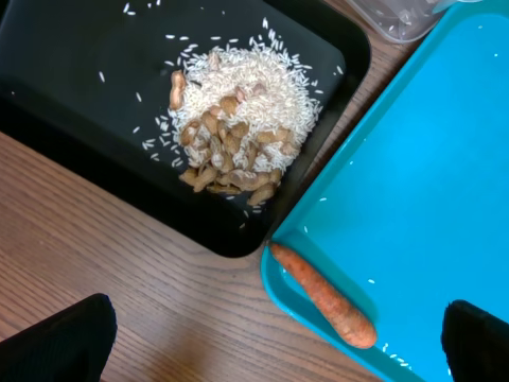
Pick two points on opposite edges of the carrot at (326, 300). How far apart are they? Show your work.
Physical span ~ 12.0 cm
Opposite edges: (270, 244), (371, 345)
Span in the image = sqrt((371 - 270)**2 + (345 - 244)**2) = 143 px
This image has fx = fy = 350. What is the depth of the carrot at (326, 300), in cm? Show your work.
Depth = focal length * physical span / span in the image = 350 * 12.0 / 143 = 29.4 cm
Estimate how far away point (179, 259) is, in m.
0.30
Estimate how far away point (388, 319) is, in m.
0.31
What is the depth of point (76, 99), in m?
0.27
